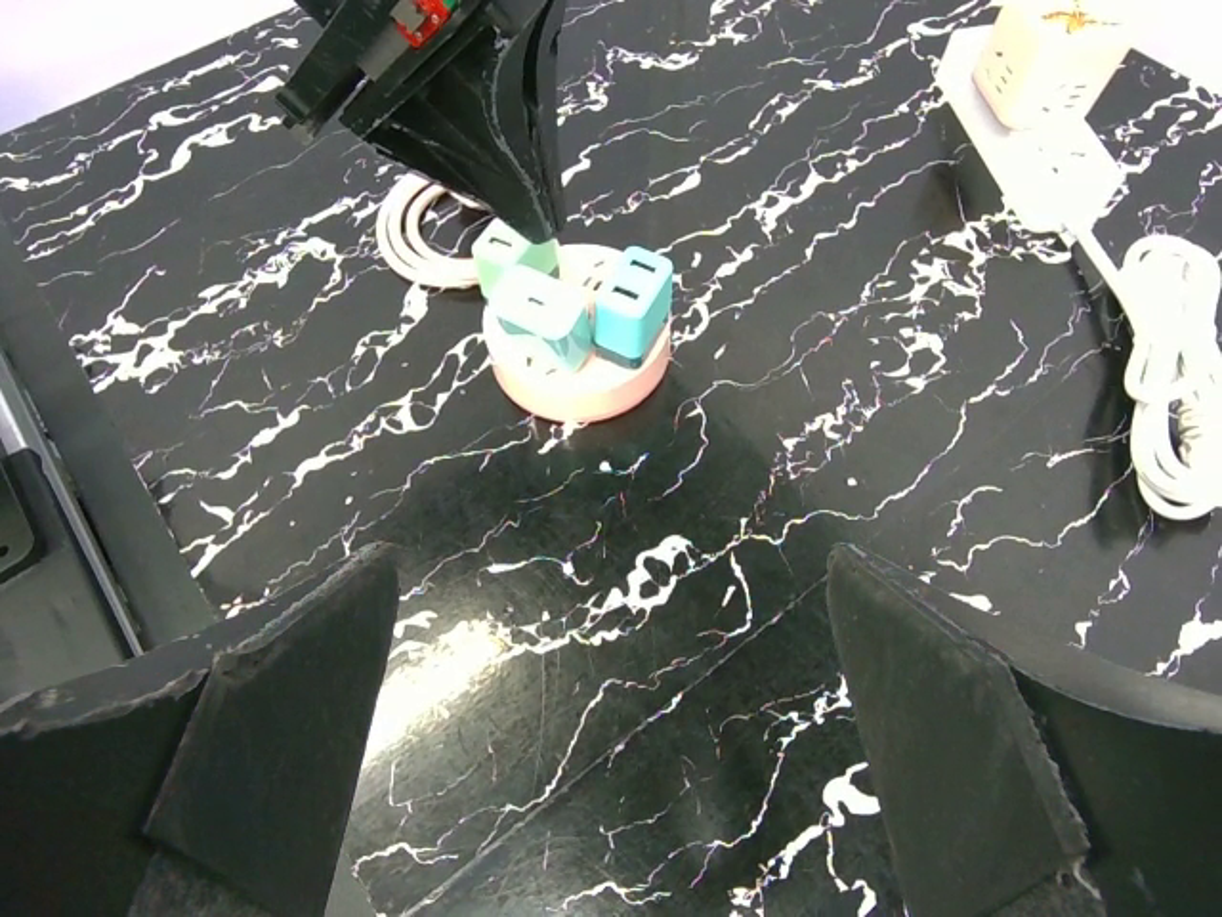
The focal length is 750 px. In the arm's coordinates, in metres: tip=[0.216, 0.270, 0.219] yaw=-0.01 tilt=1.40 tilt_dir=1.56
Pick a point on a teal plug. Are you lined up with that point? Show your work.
Teal plug: pixel (638, 291)
Where the gripper would land, going straight down: (630, 747)
Error right in the picture ≈ 0.008 m
Error up in the picture ≈ 0.186 m
Picture right, in the arm's axes = (cos(yaw), sin(yaw)) = (cos(-0.01), sin(-0.01)) = (1.000, -0.010)
Picture up, in the arm's axes = (-sin(yaw), cos(yaw)) = (0.010, 1.000)
Move = error right × picture right + error up × picture up = 0.008 × (1.000, -0.010) + 0.186 × (0.010, 1.000) = (0.010, 0.186) m
Target = tip + move = (0.216, 0.270) + (0.010, 0.186) = (0.226, 0.456) m
Length of the move = √(0.010² + 0.186²) = 0.186 m
Lined up (within 0.02 m)? 0.186 ≥ 0.02, so no
